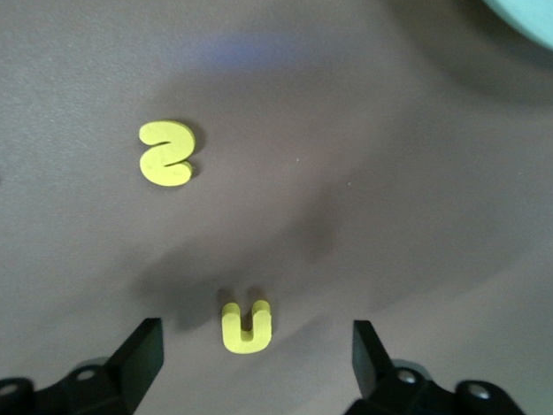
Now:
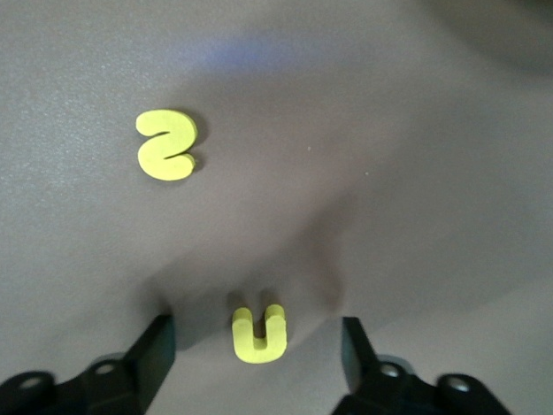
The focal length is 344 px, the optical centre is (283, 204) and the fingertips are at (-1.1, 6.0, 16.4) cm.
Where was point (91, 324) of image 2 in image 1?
[88, 316]
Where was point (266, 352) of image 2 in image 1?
[252, 344]
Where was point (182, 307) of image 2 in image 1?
[175, 301]
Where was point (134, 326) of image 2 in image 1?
[128, 318]
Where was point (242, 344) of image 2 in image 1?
[231, 336]
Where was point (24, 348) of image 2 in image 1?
[22, 337]
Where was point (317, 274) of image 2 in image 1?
[301, 273]
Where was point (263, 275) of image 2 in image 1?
[251, 273]
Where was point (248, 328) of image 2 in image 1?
[236, 321]
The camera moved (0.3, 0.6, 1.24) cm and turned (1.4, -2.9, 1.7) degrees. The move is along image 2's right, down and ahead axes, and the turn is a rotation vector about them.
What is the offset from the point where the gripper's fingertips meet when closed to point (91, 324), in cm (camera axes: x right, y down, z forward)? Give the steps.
Same point in image 1: (88, 316)
Lens distortion: small
With the camera's turn undone = (88, 316) rotated by (-1.4, 2.9, -1.7) degrees = (112, 328)
Parallax in x = 112 - 91 = 21 px
Pixels from centre = 112 - 283 = -171 px
Depth = (focal length · move right - pixels from centre · move ahead) / parallax = (344 · 0.3 - (-171) · 1.24) / 21 = (103.2 - (-212.04)) / 21 = 315.24 / 21 = 15.0 cm
Right of the camera = (x - centre x) · depth / focal length = (91 - 283) · 15.0 / 344 = -8.4 cm
Down from the camera = (y - centre y) · depth / focal length = (324 - 204) · 15.0 / 344 = 5.2 cm
From the fingertips = (right, down, depth) - fingertips = (-8.4, 5.2, 15.0) - (-1.1, 6.0, 16.4) = (-7.3, -0.8, -1.4) cm
Between the fingers? no
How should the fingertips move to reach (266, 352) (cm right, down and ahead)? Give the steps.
Same point in image 1: (252, 344)
Lens distortion: small
With the camera's turn undone = (252, 344) rotated by (-1.4, 2.9, -1.7) degrees = (274, 354)
Parallax in x = 274 - 266 = 8 px, too small to triangulate
Estimated depth ≈ 14.9 cm
Right of the camera = (x - centre x) · depth / focal length = (266 - 283) · 14.9 / 344 = -0.7 cm
Down from the camera = (y - centre y) · depth / focal length = (352 - 204) · 14.9 / 344 = 6.4 cm
From the fingertips = (right, down, depth) - fingertips = (-0.7, 6.4, 14.9) - (-1.1, 6.0, 16.4) = (0.4, 0.4, -1.5) cm
Between the fingers? yes
